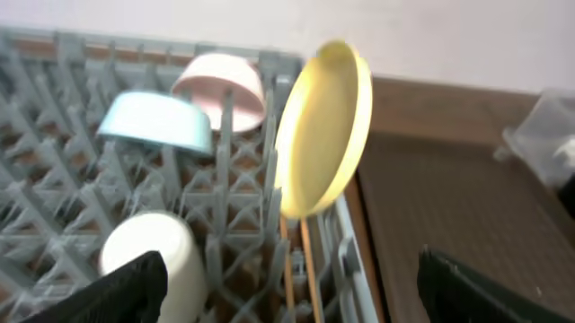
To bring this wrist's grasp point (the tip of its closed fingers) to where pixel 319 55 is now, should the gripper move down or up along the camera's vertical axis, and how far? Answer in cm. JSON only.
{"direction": "up", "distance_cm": 15.2}

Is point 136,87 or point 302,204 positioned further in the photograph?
point 136,87

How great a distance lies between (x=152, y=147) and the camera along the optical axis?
380 mm

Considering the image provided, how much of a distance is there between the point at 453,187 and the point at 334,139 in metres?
0.253

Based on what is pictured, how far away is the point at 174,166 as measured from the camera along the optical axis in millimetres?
301

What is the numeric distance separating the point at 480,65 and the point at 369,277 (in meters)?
0.592

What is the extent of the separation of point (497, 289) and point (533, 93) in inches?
34.55

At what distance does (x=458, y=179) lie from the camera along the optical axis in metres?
0.448

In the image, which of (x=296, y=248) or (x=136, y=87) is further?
(x=136, y=87)

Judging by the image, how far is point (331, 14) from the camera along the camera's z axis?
56.1 centimetres

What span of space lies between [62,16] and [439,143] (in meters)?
0.722

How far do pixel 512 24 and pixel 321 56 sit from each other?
531 mm

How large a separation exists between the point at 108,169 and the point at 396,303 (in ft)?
1.176

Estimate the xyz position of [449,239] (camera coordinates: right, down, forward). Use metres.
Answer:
(0.202, 0.098, 0.367)

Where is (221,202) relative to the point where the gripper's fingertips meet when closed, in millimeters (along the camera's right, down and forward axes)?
(-61, 3, 171)

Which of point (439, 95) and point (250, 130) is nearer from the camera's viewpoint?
point (250, 130)

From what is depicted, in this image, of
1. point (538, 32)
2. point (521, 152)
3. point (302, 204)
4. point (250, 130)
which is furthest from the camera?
point (538, 32)

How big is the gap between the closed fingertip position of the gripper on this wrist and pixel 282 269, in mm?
173

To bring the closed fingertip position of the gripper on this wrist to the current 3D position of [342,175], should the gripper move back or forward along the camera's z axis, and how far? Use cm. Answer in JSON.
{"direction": "forward", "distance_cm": 13.2}

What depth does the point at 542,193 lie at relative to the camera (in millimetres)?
445

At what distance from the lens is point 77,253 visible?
0.221 meters

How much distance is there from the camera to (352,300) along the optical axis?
21.7 cm

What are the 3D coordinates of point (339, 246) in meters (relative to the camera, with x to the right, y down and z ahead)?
(0.041, 0.070, 0.243)

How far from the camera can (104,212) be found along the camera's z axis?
0.859 ft

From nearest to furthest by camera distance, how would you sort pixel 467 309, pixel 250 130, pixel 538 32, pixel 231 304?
pixel 467 309 < pixel 231 304 < pixel 250 130 < pixel 538 32

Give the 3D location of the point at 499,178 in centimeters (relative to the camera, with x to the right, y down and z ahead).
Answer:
(33.8, 2.6, 46.6)

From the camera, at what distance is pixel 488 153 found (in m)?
0.503
